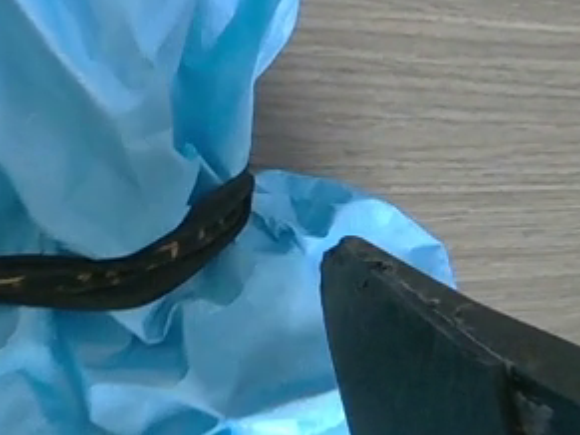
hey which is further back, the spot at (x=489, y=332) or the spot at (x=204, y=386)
the spot at (x=204, y=386)
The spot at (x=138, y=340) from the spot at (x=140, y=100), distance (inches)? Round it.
approx. 2 inches
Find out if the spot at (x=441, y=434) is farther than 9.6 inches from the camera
no
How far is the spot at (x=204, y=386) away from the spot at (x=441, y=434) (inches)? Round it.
approx. 2 inches
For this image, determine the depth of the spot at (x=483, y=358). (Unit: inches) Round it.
approx. 4 inches
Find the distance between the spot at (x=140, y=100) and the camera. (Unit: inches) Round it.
approx. 5 inches
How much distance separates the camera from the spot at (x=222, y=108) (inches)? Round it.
approx. 6 inches
